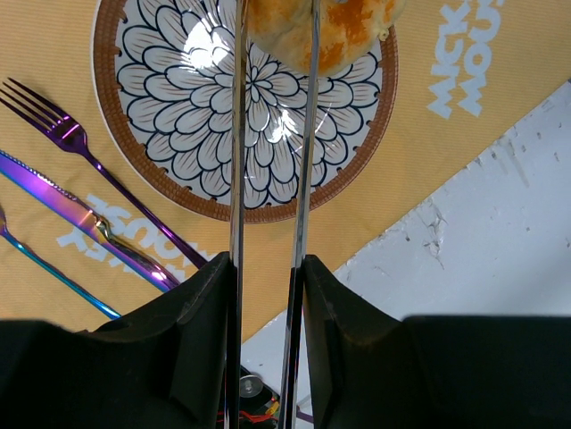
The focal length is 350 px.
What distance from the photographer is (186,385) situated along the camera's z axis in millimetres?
80

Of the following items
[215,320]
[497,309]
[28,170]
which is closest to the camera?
[215,320]

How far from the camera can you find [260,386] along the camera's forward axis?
0.378 m

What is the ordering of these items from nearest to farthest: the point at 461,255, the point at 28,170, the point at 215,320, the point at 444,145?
1. the point at 215,320
2. the point at 28,170
3. the point at 444,145
4. the point at 461,255

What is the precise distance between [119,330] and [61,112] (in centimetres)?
24.4

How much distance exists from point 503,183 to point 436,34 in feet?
0.516

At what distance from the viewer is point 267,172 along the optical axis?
283mm

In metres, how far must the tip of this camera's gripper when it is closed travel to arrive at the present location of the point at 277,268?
0.180

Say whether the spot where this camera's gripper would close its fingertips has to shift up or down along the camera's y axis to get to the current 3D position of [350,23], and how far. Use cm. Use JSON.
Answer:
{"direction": "up", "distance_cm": 13.0}

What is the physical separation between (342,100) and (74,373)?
0.864 feet

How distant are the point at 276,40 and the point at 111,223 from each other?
7.65 inches

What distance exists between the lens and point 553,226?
364 millimetres

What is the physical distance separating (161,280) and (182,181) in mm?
102

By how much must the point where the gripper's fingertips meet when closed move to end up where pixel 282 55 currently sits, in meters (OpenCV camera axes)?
(0.006, -0.115, 0.058)

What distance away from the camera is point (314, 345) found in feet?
0.330

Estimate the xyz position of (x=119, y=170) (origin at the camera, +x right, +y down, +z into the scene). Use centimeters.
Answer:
(-12.7, -3.9, 27.3)

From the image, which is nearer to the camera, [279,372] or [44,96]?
[44,96]

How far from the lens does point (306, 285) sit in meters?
0.125

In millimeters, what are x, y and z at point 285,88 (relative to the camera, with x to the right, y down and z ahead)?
(2, -100, 265)

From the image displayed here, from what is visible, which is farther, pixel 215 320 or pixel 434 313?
pixel 434 313

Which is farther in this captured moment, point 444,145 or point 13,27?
point 444,145

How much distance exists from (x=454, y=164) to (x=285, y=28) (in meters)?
0.209

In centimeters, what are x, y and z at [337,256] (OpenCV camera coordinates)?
(5.3, 3.5, 33.3)

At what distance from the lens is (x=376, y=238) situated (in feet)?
1.095

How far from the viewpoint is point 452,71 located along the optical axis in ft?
0.948

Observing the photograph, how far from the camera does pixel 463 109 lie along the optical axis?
302 millimetres

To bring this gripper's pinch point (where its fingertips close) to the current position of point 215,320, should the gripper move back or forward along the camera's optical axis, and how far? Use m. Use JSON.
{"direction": "back", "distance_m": 0.038}
